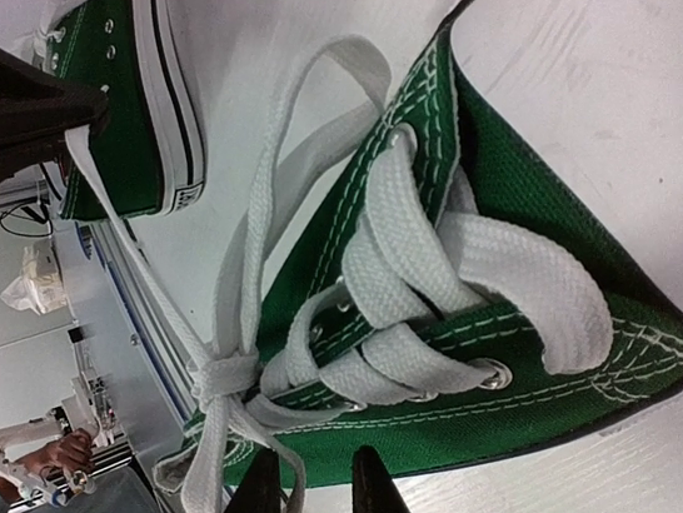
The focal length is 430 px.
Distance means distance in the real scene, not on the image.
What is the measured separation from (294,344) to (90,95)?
0.114 meters

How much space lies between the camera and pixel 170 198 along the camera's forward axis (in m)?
0.211

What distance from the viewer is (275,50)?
15.4 centimetres

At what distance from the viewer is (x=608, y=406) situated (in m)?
0.068

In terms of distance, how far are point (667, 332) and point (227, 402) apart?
87mm

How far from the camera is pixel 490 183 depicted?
0.065 meters

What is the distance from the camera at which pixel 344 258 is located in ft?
0.272

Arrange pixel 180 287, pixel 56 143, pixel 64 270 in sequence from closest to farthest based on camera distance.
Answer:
pixel 56 143 → pixel 180 287 → pixel 64 270

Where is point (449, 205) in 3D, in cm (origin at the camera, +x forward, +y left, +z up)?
(7.0, -1.8, 0.8)

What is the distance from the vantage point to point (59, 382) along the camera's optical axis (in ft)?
5.078

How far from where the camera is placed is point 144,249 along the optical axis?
12.74 inches

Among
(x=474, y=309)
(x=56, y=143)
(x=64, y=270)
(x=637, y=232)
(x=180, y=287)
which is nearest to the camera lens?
(x=637, y=232)

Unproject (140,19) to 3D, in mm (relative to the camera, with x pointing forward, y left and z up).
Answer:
(192, 108, 129)

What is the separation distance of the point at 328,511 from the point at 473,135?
0.751 ft

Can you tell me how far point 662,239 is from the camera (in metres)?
0.048

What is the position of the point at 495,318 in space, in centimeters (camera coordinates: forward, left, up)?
(6.7, -2.5, -1.0)

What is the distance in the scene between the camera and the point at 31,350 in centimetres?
143.5

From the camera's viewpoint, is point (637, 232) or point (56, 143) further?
point (56, 143)

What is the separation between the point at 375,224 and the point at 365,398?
1.42 inches

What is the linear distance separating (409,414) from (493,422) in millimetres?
21

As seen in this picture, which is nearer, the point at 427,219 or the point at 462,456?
the point at 427,219

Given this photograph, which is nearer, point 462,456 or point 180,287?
point 462,456

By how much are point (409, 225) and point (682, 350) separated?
0.163 ft
